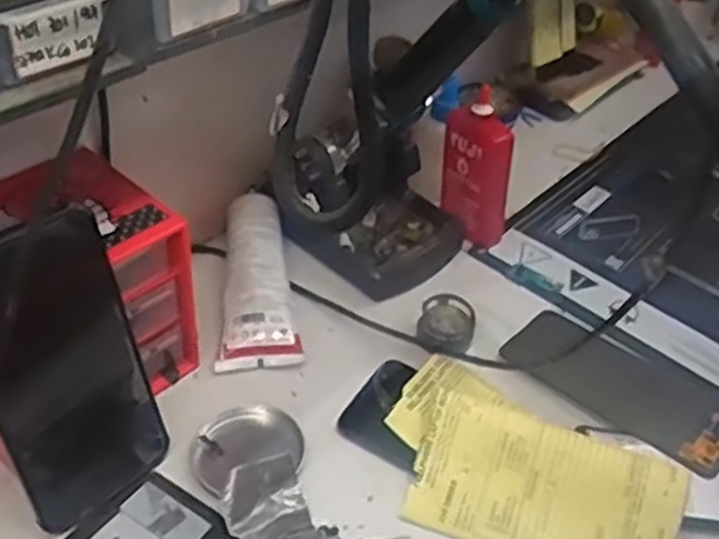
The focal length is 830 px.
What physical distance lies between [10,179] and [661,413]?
0.41 m

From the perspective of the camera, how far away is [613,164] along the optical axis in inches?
29.37

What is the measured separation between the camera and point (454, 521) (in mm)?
462

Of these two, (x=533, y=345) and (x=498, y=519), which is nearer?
(x=498, y=519)

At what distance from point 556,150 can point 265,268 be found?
326 mm

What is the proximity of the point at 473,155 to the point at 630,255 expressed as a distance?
0.15 metres

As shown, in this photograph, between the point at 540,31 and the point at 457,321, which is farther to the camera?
the point at 540,31

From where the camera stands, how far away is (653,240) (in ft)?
2.17

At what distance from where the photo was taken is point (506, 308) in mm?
600

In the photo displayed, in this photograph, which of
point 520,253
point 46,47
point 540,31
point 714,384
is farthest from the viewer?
point 540,31

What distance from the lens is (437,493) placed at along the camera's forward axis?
467 mm

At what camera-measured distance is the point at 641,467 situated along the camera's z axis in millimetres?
450

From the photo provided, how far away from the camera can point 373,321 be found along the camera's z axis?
1.868ft

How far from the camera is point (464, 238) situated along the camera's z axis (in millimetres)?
647

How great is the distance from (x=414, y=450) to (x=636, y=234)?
298 millimetres

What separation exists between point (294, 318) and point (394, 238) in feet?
0.36

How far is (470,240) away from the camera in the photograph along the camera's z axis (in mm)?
649

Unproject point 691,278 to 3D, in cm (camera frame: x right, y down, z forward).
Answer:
(25.9, 0.7, 62.9)

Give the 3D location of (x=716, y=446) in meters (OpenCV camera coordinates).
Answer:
(0.220, 0.109, 0.500)

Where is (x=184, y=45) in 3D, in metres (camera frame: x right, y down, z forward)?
(-0.076, -0.098, 0.363)

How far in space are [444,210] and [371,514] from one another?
0.879 feet

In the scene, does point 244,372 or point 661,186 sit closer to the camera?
point 244,372

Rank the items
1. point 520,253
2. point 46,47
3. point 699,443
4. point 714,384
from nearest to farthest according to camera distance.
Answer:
1. point 46,47
2. point 699,443
3. point 714,384
4. point 520,253
